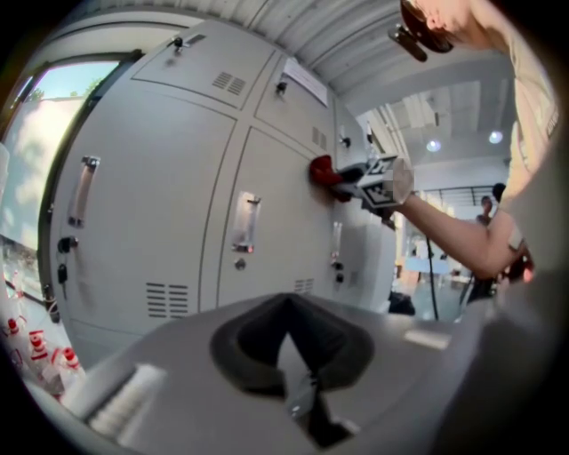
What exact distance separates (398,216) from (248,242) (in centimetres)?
544.9

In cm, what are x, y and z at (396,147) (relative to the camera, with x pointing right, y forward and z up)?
(390.8, 347.4, 282.3)

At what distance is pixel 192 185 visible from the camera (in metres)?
0.183

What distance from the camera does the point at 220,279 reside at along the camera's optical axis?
0.211 metres

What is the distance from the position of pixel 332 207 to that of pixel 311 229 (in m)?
0.118

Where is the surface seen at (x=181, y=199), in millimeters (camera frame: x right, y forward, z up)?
(-160, 175, 43)

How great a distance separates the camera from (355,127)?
0.552 meters

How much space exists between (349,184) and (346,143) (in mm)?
251

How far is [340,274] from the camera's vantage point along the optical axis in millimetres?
378

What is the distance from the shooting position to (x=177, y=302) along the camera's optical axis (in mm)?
165

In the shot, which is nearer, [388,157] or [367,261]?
[388,157]

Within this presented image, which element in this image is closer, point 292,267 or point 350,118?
point 292,267

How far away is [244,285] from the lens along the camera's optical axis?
23.5 centimetres

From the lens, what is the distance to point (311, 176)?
1.116 ft

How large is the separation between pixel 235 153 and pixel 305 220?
214 mm

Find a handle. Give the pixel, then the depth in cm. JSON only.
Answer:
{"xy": [245, 222], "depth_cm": 23.8}

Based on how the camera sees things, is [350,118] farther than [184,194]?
Yes

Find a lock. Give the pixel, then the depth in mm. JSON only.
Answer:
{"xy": [240, 265], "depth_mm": 232}

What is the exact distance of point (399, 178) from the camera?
17.8 centimetres

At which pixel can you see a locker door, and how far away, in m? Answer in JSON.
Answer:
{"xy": [284, 222], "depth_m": 0.290}
